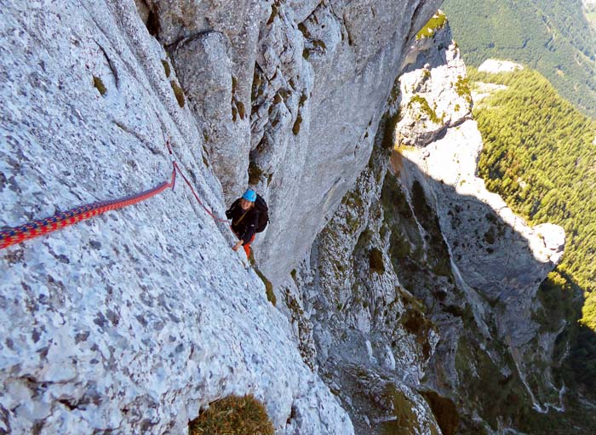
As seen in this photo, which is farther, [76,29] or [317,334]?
[317,334]

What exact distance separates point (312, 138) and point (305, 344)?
1984 centimetres

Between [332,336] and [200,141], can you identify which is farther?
[332,336]

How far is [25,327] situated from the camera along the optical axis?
512 cm

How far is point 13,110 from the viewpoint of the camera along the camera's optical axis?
25.3ft

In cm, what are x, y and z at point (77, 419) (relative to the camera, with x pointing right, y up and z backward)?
(-333, -306, -535)

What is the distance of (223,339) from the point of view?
28.5 feet

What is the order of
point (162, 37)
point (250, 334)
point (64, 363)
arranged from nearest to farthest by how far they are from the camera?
point (64, 363) < point (250, 334) < point (162, 37)

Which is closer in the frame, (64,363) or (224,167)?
(64,363)

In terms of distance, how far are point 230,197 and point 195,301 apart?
14.8 m

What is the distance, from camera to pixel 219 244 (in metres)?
13.4

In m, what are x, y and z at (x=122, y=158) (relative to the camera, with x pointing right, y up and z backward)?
(-5.20, 1.74, -10.44)

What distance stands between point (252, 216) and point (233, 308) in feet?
21.1

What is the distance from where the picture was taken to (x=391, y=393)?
3522 cm

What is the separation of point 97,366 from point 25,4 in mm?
9926

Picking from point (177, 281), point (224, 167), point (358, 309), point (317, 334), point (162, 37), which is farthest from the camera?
point (358, 309)

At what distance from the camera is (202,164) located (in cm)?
1766

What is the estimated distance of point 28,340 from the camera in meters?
5.07

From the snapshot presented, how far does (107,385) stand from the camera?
19.1 feet

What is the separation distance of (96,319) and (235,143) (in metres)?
15.9

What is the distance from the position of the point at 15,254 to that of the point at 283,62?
840 inches

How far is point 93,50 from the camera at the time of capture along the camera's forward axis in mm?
11586

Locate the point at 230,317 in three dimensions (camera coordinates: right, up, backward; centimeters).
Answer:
(-189, -279, -988)
